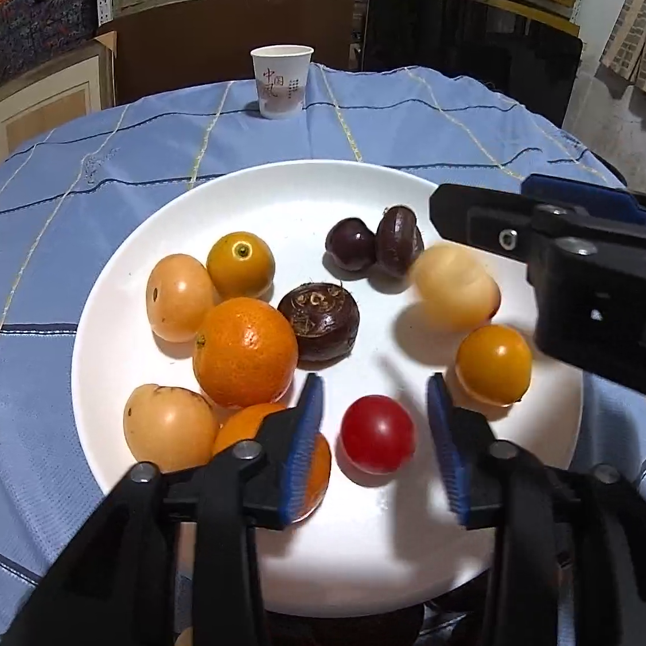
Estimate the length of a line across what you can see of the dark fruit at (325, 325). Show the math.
Real size ≈ 3.9 cm
Endpoints: (306, 283), (339, 356)
Size in the image = sqrt((339 - 306)^2 + (356 - 283)^2) = 80 px
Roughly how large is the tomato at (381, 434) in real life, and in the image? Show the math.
Real size ≈ 2.9 cm
Endpoints: (340, 434), (415, 434)
Size in the image = 415 - 340 = 75 px
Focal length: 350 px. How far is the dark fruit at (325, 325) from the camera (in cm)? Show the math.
Depth = focal length * real size / size in the image = 350 * 3.9 / 80 = 17.1 cm
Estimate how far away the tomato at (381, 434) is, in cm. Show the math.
Depth = focal length * real size / size in the image = 350 * 2.9 / 75 = 13.5 cm
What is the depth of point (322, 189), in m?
0.235
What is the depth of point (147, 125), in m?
0.340
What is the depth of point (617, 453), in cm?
15.6
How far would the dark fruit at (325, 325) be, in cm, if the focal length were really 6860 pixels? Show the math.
Depth = focal length * real size / size in the image = 6860 * 3.9 / 80 = 334.4 cm
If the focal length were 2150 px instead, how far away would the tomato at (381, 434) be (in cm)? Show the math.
Depth = focal length * real size / size in the image = 2150 * 2.9 / 75 = 83.1 cm
